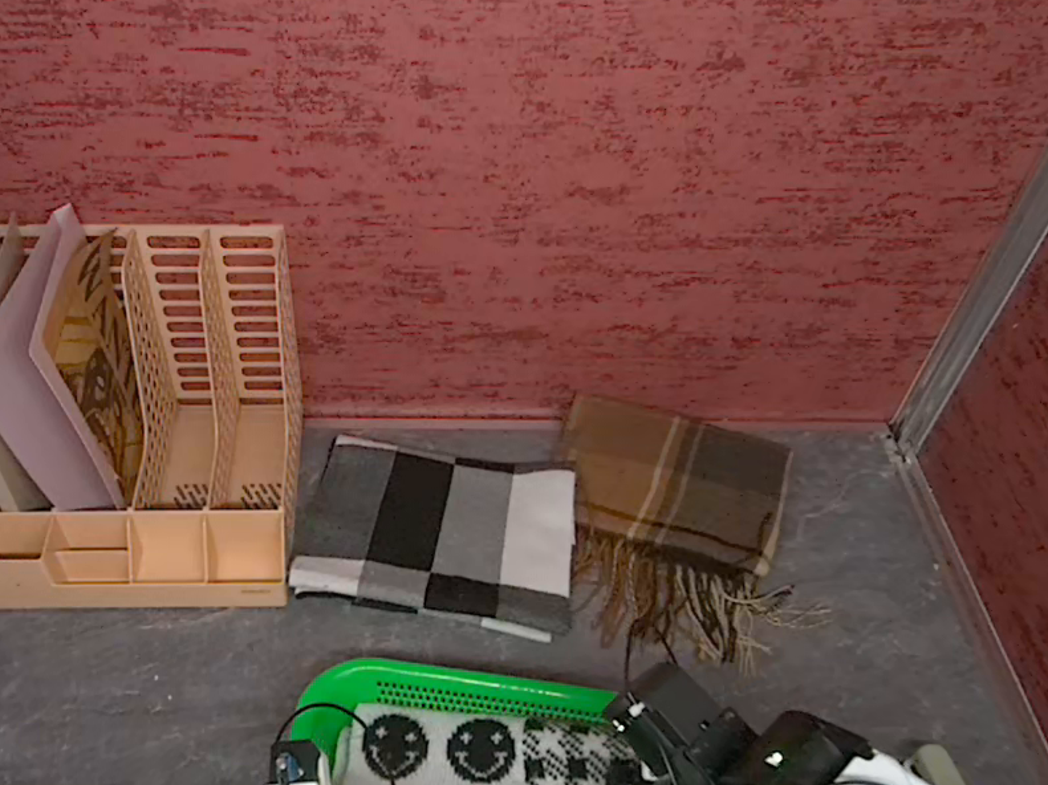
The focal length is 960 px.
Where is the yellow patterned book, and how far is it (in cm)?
(89, 352), 101.1 cm
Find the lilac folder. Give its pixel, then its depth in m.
(44, 439), 1.004 m
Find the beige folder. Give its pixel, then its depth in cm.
(7, 487), 99.3 cm
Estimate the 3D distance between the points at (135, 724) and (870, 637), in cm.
78.4
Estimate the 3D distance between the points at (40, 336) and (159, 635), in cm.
33.7
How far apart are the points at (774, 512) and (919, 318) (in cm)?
29.7
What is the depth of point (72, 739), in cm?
95.8
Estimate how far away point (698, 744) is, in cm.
63.3
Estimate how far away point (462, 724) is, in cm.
89.3
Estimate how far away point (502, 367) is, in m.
1.21
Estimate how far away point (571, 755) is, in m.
0.84
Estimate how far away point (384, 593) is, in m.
1.04
